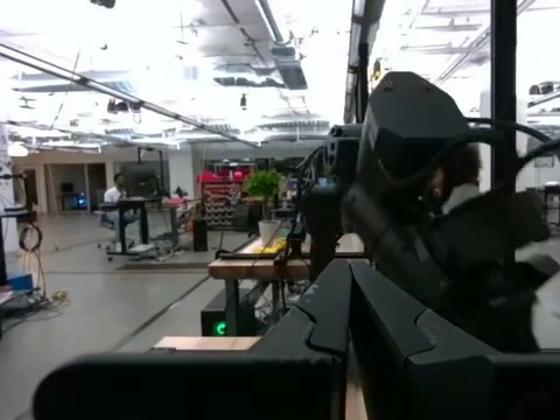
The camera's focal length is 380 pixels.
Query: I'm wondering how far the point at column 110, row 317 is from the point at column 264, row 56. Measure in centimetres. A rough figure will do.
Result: roughly 338 centimetres
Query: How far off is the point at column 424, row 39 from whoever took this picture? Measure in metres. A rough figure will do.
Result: roughly 4.25 metres
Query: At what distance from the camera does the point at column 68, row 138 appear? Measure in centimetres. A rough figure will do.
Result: roughly 575 centimetres
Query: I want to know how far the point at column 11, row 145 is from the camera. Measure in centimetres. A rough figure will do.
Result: roughly 545 centimetres
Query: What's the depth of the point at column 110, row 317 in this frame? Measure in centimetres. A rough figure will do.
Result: roughly 360 centimetres
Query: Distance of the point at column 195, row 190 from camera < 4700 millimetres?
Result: nope
